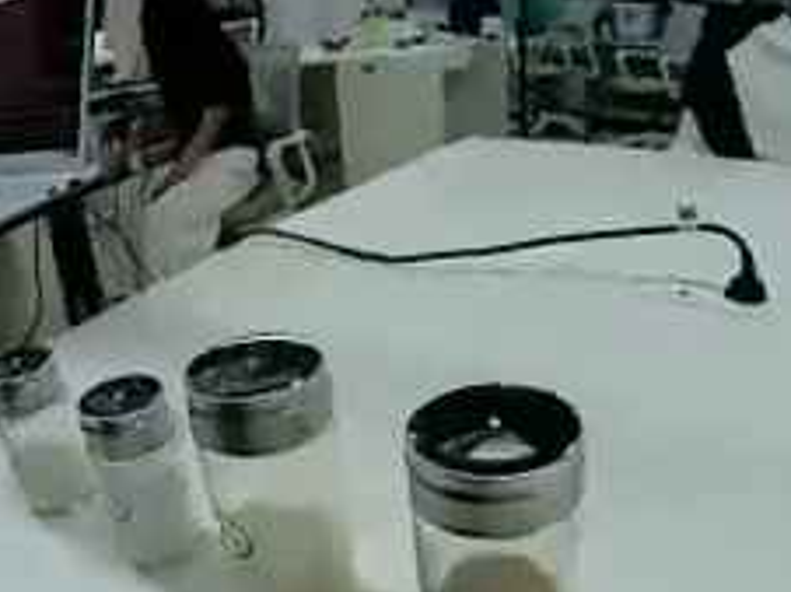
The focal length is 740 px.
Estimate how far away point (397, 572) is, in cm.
33.3
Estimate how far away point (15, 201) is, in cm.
61.1
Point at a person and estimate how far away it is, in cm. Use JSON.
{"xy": [183, 117], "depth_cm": 207.4}
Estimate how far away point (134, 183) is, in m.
2.043
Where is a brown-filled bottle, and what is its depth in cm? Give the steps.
Location: (491, 555)
Edges: (414, 556), (575, 556)
Apparent span = 575 − 414 = 161 px
Physical span ≈ 5.1 cm
Distance from the camera = focal length × physical span / apparent span = 740 × 5.1 / 161 = 23.4 cm
